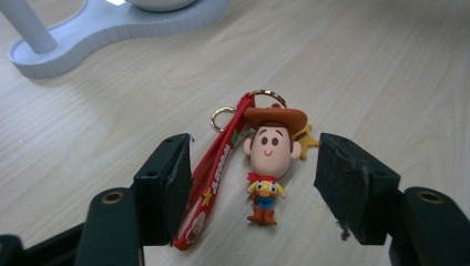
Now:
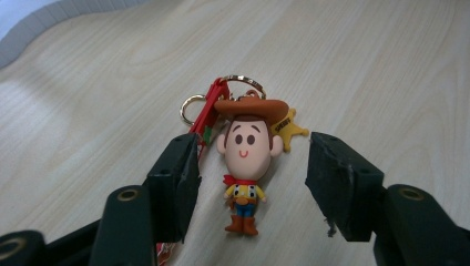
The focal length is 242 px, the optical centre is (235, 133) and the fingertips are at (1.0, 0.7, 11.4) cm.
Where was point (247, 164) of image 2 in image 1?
[270, 162]
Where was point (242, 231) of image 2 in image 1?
[262, 220]
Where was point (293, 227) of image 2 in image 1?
[308, 224]
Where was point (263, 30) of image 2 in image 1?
[284, 61]
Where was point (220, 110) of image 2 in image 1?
[248, 117]
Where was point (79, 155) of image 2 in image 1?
[120, 148]
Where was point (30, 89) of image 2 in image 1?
[83, 92]
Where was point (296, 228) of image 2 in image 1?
[311, 225]
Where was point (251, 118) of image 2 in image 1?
[275, 124]
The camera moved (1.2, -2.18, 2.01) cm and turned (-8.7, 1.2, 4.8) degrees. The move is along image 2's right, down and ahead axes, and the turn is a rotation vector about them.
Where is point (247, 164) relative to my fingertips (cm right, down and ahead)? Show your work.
Match in image 1: (270, 162)
Lens distortion: small
Corrected for the turn = (270, 162) rotated by (8.7, -1.2, -4.8) degrees = (265, 122)
Parallax in y = 122 - 164 = -42 px
Pixels from centre = 122 - 133 = -11 px
Depth = (focal length * move down - pixels from centre * move ahead) / parallax = (242 * (-2.18) - (-11) * 2.01) / (-42) = (-527.56 - (-22.11)) / (-42) = -505.45 / (-42) = 12.0 cm
Right of the camera = (x - centre x) * depth / focal length = (247 - 235) * 12.0 / 242 = 0.6 cm
Down from the camera = (y - centre y) * depth / focal length = (164 - 133) * 12.0 / 242 = 1.5 cm
From the fingertips = (right, down, depth) - fingertips = (0.6, 1.5, 12.0) - (1.0, 0.7, 11.4) = (-0.4, 0.8, 0.6) cm
Would closing now pinch that exact spot? yes
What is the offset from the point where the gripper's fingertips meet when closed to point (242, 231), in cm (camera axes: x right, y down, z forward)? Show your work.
Match in image 1: (262, 220)
Lens distortion: small
Corrected for the turn = (262, 220) rotated by (8.7, -1.2, -4.8) degrees = (261, 178)
Parallax in y = 178 - 231 = -53 px
Pixels from centre = 178 - 133 = 45 px
Depth = (focal length * move down - pixels from centre * move ahead) / parallax = (242 * (-2.18) - 45 * 2.01) / (-53) = (-527.56 - 90.45) / (-53) = -618.01 / (-53) = 11.7 cm
Right of the camera = (x - centre x) * depth / focal length = (242 - 235) * 11.7 / 242 = 0.3 cm
Down from the camera = (y - centre y) * depth / focal length = (231 - 133) * 11.7 / 242 = 4.7 cm
From the fingertips = (right, down, depth) - fingertips = (0.3, 4.7, 11.7) - (1.0, 0.7, 11.4) = (-0.7, 4.0, 0.3) cm
Would closing now pinch that exact spot? no
